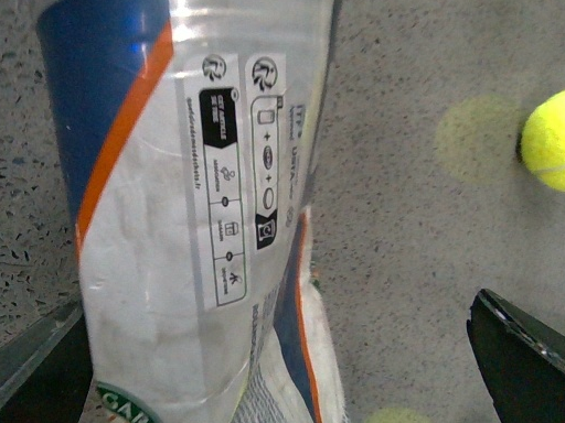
Relative to my fingertips, how far to the side is the tennis can at x=187, y=207?
1.6 cm to the left.
Should the gripper go up or down in the onboard camera view so it's aimed squarely at the tennis can at x=187, y=207?
Up.
